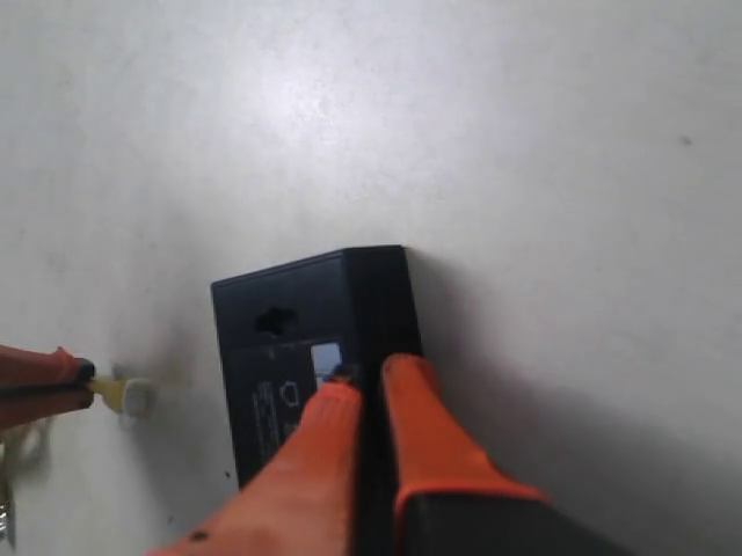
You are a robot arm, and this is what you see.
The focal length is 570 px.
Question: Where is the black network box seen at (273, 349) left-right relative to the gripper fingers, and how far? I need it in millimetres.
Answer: I'd say 24 millimetres left.

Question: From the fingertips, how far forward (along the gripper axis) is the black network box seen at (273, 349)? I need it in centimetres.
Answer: 1.4 centimetres ahead.

